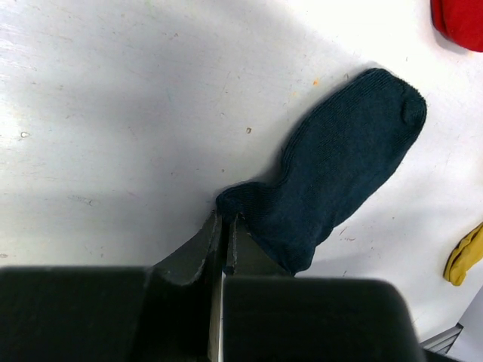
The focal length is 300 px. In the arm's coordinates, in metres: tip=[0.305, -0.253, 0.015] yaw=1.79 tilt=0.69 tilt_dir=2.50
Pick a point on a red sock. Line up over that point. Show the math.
Red sock: pixel (456, 18)
Where the gripper would land: (222, 211)
Error right in the picture ~ 0.143 m
Error up in the picture ~ 0.094 m
Picture right, in the arm's axes = (cos(yaw), sin(yaw)) = (cos(1.79), sin(1.79)) = (-0.217, 0.976)
Picture up, in the arm's axes = (-sin(yaw), cos(yaw)) = (-0.976, -0.217)
Move = error right * picture right + error up * picture up = 0.143 * (-0.217, 0.976) + 0.094 * (-0.976, -0.217) = (-0.123, 0.119) m
New position = tip + move = (0.305, -0.253) + (-0.123, 0.119) = (0.182, -0.134) m
Distance to move = sqrt((-0.123)**2 + 0.119**2) = 0.171 m
Lined up before the move (within 0.02 m)? 0.171 >= 0.02, so no
